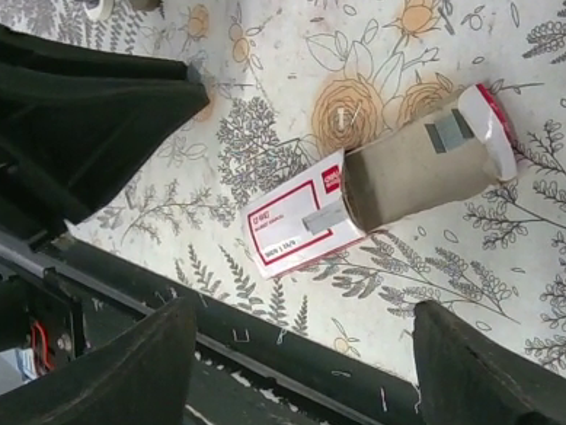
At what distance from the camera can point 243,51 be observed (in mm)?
294

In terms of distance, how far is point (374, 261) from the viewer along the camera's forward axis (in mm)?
250

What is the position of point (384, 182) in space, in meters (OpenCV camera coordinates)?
(0.040, -0.012, 0.225)

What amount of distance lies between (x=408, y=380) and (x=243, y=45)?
0.594 ft

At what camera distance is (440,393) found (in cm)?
11.7

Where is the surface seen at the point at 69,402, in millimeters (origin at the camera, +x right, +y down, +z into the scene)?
(-30, 27, 80)

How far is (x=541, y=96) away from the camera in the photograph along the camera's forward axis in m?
0.19

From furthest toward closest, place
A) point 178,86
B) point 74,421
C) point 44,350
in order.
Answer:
point 44,350
point 178,86
point 74,421

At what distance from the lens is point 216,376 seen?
345 millimetres

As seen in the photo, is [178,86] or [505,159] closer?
[505,159]

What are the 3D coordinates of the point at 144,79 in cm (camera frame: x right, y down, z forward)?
(-6.4, -6.2, 27.1)

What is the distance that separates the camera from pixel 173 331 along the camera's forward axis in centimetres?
12.6

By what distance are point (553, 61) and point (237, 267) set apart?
0.629 ft

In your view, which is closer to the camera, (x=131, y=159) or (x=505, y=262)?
(x=505, y=262)

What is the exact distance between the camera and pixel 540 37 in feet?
0.62

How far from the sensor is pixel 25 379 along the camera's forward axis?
22.83 inches

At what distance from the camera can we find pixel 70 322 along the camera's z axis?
0.46 metres

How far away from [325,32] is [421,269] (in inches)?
4.41

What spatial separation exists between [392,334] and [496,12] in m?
0.14

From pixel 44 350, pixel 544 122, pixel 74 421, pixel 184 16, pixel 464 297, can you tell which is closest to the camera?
pixel 74 421

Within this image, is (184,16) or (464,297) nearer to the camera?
(464,297)

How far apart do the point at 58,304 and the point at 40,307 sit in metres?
0.04

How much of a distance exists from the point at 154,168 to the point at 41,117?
0.14m
